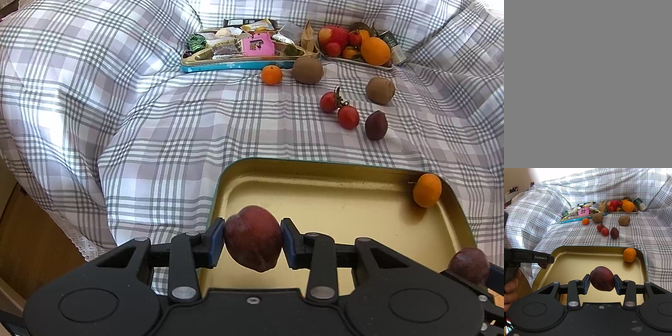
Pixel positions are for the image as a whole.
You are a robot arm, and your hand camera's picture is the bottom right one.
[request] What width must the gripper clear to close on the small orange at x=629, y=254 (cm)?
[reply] 4.0cm wide.
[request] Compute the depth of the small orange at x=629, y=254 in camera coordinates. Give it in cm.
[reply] The depth is 27.3cm.
